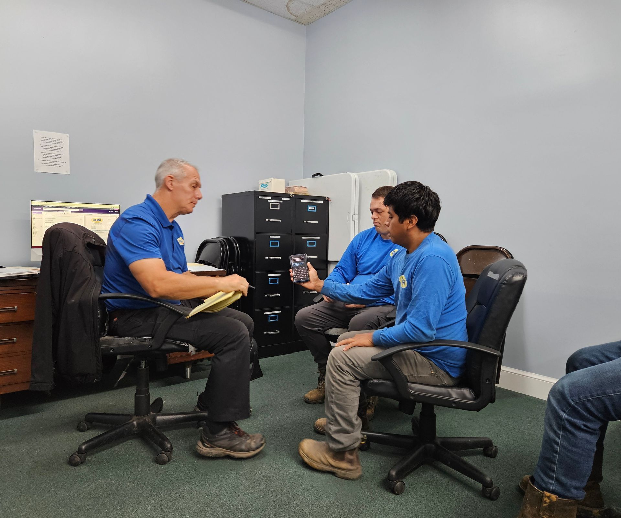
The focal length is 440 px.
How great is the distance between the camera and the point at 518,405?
2.50m

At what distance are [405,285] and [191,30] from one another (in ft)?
9.68

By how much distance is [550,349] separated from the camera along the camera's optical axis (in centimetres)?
261

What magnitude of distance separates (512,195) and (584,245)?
0.52 m

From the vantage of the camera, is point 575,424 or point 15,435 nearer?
point 575,424

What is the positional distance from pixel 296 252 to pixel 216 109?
54.5 inches

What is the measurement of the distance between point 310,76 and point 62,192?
2477 mm

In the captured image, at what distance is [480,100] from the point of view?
2.90m

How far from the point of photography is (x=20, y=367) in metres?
2.25

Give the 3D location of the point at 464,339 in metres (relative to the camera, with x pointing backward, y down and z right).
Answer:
(-1.65, 0.30, 0.58)

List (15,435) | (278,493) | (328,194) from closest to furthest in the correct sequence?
(278,493) < (15,435) < (328,194)

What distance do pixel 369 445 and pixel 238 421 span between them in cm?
68

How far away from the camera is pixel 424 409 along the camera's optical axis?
1.78 meters

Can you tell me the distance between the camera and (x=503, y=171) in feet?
9.16

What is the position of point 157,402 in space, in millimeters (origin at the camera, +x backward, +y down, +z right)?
(-2238, 737, -782)

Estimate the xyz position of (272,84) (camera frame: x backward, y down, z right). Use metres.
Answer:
(-4.03, -1.61, -0.35)

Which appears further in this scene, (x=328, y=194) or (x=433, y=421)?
(x=328, y=194)

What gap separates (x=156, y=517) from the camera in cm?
144

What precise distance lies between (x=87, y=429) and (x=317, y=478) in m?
1.14

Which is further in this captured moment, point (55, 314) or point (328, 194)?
point (328, 194)

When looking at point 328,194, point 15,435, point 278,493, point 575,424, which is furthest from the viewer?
point 328,194

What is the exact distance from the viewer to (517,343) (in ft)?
9.03

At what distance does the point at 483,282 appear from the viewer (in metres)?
1.73
